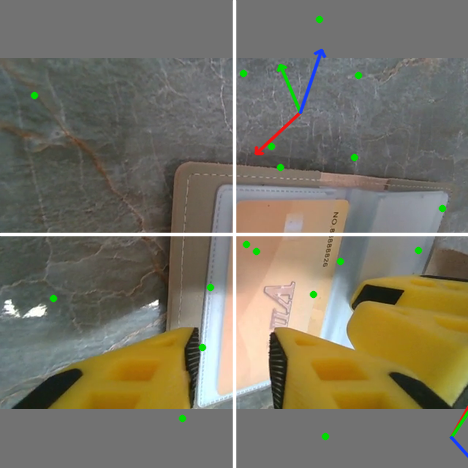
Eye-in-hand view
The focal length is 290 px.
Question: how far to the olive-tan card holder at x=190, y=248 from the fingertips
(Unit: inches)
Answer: 1.3 in

